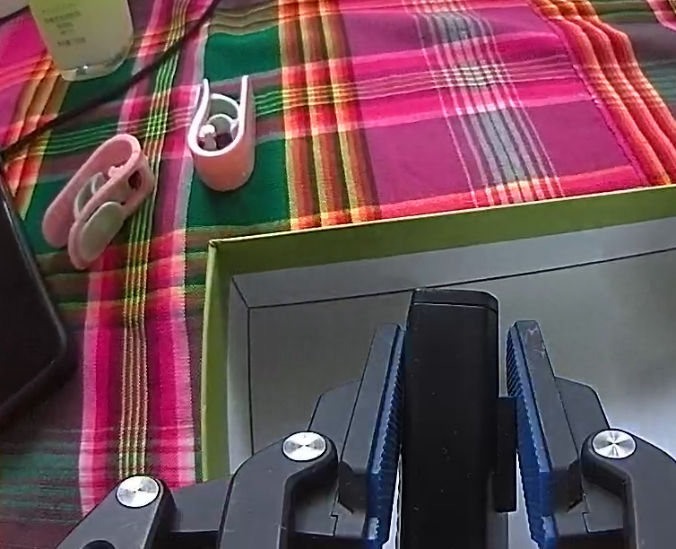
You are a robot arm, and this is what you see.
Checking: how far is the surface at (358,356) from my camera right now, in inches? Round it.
Close to 6 inches.

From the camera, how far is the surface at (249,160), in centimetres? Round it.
It's 19 centimetres away.

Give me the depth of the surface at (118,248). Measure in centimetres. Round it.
Roughly 19 centimetres from the viewpoint.

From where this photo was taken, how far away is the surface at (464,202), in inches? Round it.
Its depth is about 7 inches.

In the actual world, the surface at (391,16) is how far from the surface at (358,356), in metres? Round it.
They're about 0.17 metres apart.

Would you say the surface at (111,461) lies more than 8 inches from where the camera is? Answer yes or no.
No.

